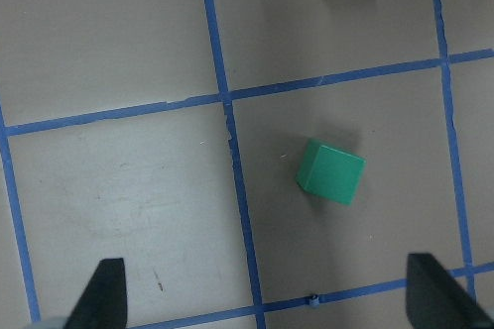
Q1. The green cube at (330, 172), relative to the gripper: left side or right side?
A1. right

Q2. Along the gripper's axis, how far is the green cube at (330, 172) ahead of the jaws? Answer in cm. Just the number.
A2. 28.3

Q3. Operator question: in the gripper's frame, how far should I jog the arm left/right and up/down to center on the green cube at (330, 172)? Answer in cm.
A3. right: 8.6; down: 4.5

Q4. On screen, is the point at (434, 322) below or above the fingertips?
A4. below

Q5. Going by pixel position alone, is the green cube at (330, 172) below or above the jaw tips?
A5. above

